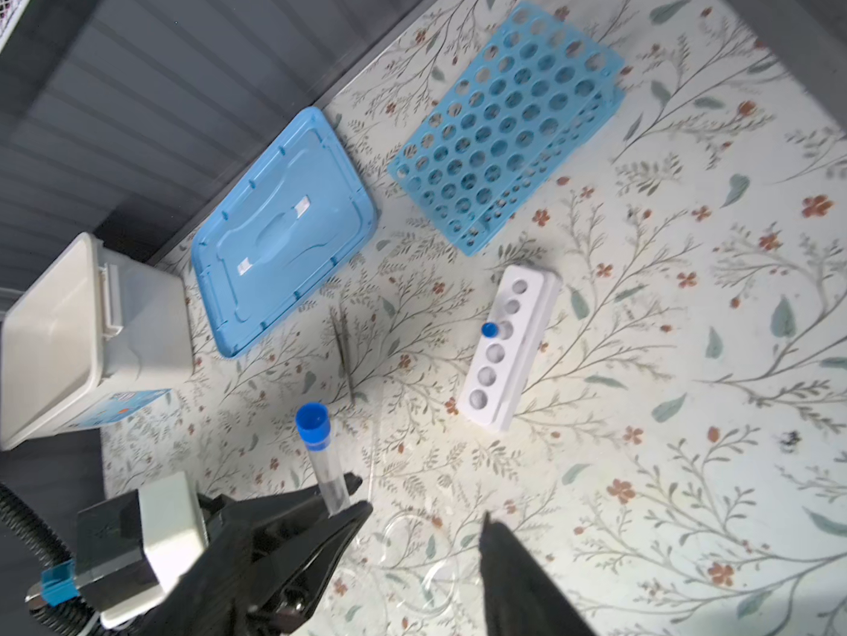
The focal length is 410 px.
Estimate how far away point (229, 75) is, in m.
0.581
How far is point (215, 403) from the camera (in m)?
0.659
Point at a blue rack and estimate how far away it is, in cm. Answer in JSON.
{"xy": [537, 95], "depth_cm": 39.0}
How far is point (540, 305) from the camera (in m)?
0.381
